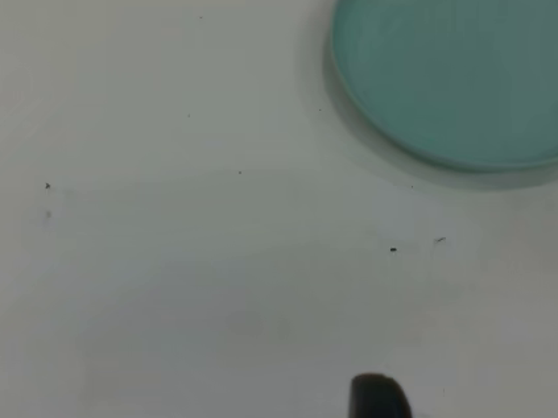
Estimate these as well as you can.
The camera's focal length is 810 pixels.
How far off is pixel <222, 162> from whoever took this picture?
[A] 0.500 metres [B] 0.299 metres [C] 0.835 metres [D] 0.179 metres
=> A
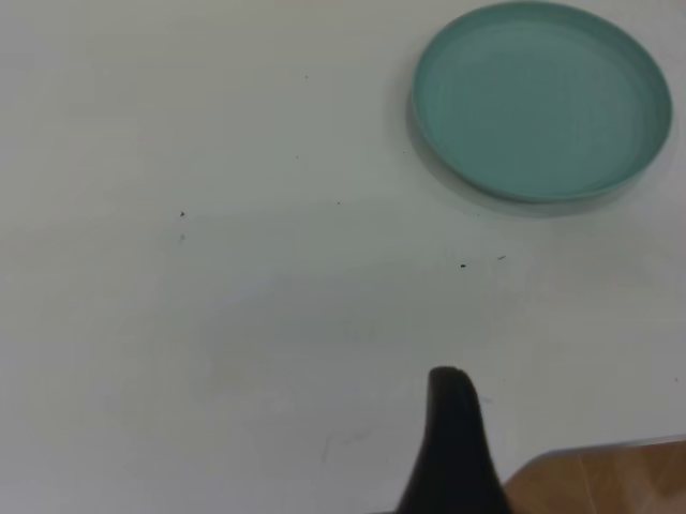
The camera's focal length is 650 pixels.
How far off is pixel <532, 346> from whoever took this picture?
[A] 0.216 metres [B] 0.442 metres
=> B
